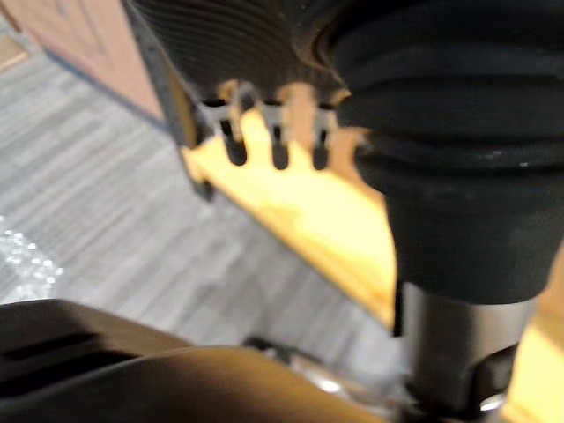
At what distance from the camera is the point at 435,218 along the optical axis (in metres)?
0.079

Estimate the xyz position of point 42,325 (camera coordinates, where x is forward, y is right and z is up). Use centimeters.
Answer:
(10.2, -9.6, -4.1)

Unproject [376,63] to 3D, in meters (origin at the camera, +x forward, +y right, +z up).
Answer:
(0.067, 0.022, 0.039)

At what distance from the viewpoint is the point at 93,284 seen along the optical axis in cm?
54.9

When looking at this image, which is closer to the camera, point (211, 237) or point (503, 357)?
point (503, 357)

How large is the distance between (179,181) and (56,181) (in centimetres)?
29.8

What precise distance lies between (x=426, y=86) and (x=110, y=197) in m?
0.746

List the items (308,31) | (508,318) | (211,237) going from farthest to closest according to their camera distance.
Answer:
(211,237), (508,318), (308,31)

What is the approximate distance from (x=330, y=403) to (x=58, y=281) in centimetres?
66.3

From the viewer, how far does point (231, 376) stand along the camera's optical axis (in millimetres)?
92

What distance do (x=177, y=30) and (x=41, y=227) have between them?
2.471ft

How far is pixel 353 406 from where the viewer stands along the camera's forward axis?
11.6 cm

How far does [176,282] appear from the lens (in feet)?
1.880

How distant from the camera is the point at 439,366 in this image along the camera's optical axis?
0.384 ft

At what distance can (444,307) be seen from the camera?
100mm

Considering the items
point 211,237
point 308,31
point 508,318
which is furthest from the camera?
point 211,237

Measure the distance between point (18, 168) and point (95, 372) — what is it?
883mm

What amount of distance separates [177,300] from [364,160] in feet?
1.880

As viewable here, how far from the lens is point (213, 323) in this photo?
55.7cm

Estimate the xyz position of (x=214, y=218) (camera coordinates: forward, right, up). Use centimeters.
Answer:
(64.0, -18.2, 0.2)

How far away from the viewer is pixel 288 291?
60.7cm

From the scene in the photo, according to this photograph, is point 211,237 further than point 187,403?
Yes

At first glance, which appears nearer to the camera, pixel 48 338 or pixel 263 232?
pixel 48 338
